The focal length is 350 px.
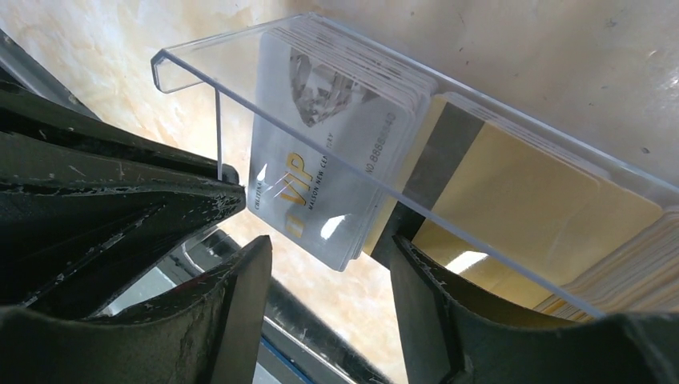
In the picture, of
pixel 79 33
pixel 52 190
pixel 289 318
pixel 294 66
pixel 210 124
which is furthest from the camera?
pixel 289 318

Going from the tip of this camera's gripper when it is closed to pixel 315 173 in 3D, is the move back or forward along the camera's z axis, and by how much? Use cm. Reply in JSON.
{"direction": "back", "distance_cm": 2.1}

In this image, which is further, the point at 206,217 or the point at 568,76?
the point at 206,217

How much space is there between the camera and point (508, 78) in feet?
0.337

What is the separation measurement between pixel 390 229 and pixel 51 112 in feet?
0.390

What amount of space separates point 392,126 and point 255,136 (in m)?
0.059

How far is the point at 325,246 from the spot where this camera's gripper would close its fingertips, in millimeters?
3

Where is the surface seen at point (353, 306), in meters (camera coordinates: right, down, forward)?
(0.009, 0.070, 0.217)

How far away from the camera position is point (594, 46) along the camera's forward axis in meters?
0.088

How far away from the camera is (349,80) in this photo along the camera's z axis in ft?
0.326

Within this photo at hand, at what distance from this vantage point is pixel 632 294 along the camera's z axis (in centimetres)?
9.1

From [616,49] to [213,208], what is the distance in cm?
13.4

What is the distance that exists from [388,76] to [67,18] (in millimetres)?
226

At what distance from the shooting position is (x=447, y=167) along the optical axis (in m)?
0.114

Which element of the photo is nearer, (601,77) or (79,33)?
(601,77)

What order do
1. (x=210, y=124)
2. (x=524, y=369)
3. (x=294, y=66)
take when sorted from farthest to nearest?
(x=210, y=124) → (x=294, y=66) → (x=524, y=369)

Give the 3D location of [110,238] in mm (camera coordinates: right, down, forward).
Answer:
(-71, 14, 107)

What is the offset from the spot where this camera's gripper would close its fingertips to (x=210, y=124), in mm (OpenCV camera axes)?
(-68, -60, 44)

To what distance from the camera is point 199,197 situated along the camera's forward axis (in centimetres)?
12.3

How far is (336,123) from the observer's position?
0.361 feet

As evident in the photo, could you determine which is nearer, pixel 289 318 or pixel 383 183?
pixel 383 183

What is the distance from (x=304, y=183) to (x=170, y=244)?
0.180ft

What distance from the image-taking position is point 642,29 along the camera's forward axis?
0.269 ft

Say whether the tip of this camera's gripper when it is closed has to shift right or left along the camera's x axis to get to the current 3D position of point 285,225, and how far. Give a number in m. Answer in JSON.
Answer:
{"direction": "left", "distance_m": 0.020}

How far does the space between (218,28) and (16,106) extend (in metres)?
0.087

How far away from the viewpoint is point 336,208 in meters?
0.133

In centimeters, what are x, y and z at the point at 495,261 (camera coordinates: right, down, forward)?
(5.8, 2.5, 12.8)
